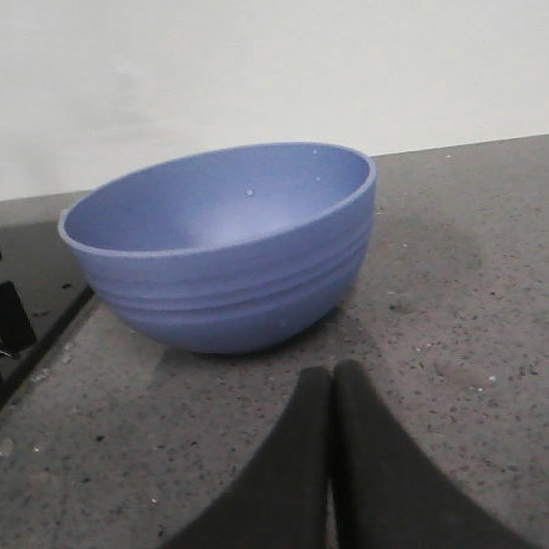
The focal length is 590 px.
Before I do anything, I need to know how wide the light blue bowl located at (x=225, y=249) is. Use a full sentence.
A gripper closing on the light blue bowl located at (x=225, y=249) needs an opening of about 12.0 cm.

